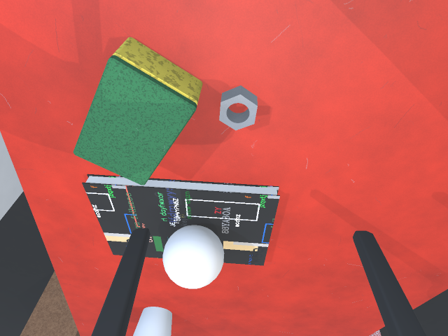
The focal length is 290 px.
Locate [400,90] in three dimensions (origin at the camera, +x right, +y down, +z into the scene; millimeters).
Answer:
(122, -54, 199)

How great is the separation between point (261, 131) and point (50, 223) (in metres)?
0.27

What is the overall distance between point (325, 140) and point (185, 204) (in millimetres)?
138

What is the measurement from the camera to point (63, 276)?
16.68 inches

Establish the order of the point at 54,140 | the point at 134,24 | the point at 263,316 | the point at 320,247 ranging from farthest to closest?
1. the point at 263,316
2. the point at 320,247
3. the point at 54,140
4. the point at 134,24

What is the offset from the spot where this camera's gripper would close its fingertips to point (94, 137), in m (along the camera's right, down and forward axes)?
(-0.100, -0.050, 0.069)

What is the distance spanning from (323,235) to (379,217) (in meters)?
0.06

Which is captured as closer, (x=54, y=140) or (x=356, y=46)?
(x=356, y=46)

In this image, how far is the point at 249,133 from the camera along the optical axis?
0.23 metres

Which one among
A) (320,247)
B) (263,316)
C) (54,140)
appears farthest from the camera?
(263,316)

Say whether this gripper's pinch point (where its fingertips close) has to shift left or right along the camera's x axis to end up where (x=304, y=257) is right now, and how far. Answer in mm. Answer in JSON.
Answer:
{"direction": "right", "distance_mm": 85}

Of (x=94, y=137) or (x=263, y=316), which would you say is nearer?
(x=94, y=137)

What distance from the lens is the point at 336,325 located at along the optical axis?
0.48 meters

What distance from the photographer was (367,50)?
18.2cm

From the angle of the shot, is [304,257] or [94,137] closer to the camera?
[94,137]

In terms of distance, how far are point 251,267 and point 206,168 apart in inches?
7.06

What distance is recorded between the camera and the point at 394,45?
0.18 metres

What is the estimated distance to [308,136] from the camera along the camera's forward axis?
230 mm

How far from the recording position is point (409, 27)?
0.17m

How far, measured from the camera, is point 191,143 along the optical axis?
0.794ft

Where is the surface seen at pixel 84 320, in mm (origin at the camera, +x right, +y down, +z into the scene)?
(-265, 290, 545)

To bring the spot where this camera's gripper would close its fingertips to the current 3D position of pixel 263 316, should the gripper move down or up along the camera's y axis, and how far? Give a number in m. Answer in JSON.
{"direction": "down", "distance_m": 0.218}

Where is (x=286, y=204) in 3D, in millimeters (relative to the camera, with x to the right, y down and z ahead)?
(62, 36, 285)

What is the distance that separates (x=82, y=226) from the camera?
1.093ft

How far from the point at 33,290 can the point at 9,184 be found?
1725mm

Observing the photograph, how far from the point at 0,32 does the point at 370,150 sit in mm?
281

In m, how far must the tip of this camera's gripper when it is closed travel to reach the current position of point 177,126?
0.09
